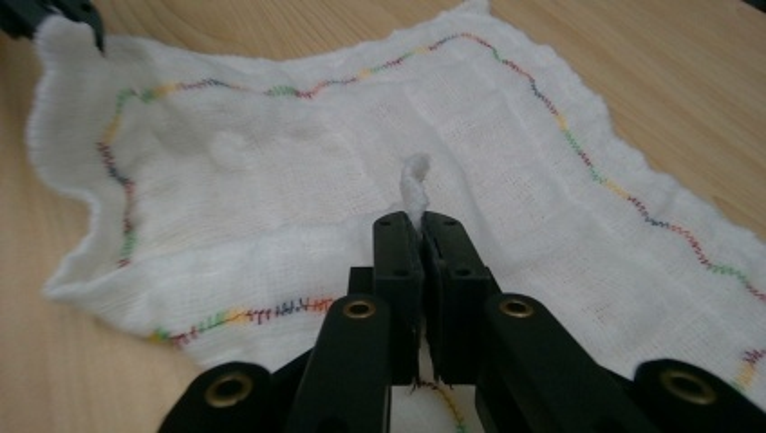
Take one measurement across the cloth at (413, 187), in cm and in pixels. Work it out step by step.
Physical size ≈ 31.0 cm
Edges: (31, 160), (716, 210)
Size in pixels = √((716 - 31)² + (210 - 160)²) = 687 px
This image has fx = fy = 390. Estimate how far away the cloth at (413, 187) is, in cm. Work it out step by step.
Depth = focal length · physical size / size in pixels = 390 · 31.0 / 687 = 17.6 cm
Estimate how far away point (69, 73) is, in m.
0.158
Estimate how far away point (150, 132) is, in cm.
17.7
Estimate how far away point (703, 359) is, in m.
0.149
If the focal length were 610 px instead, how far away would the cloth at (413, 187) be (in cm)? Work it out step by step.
Depth = focal length · physical size / size in pixels = 610 · 31.0 / 687 = 27.5 cm
